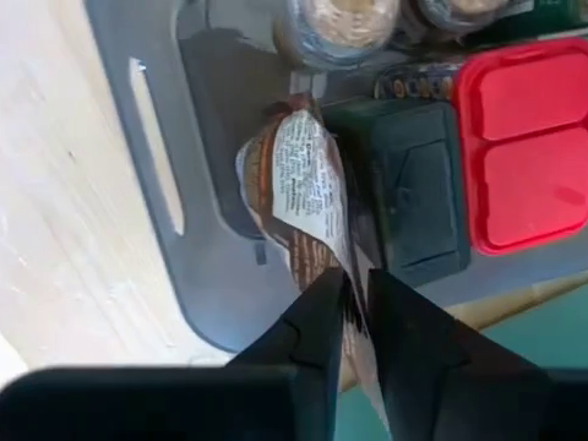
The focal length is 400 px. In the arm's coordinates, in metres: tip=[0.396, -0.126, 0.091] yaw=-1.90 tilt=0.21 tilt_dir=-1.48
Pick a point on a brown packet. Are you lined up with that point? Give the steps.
Brown packet: at (298, 184)
Going straight down, the gripper lands at: (304, 201)
Error right in the image: about -0.014 m
Error up in the image: about 0.026 m
Image right, in the arm's axes = (cos(yaw), sin(yaw)) = (cos(-1.90), sin(-1.90)) = (-0.323, -0.946)
Image up, in the arm's axes = (-sin(yaw), cos(yaw)) = (0.946, -0.323)
Move = error right * image right + error up * image up = -0.014 * (-0.323, -0.946) + 0.026 * (0.946, -0.323) = (0.029, 0.005) m
Goal = tip + move = (0.396, -0.126) + (0.029, 0.005) = (0.425, -0.121) m
Distance to move = sqrt(0.029^2 + 0.005^2) = 0.029 m
Lined up (within 0.02 m)? 0.029 >= 0.02, so no
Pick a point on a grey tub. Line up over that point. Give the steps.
Grey tub: at (163, 172)
Going straight down, the gripper lands at: (304, 201)
Error right in the image: about -0.067 m
Error up in the image: about 0.017 m
Image right, in the arm's axes = (cos(yaw), sin(yaw)) = (cos(-1.90), sin(-1.90)) = (-0.323, -0.946)
Image up, in the arm's axes = (-sin(yaw), cos(yaw)) = (0.946, -0.323)
Move = error right * image right + error up * image up = -0.067 * (-0.323, -0.946) + 0.017 * (0.946, -0.323) = (0.038, 0.058) m
Goal = tip + move = (0.396, -0.126) + (0.038, 0.058) = (0.434, -0.068) m
Distance to move = sqrt(0.038^2 + 0.058^2) = 0.069 m
Lined up to begin with (within 0.02 m)? 0.069 >= 0.02, so no
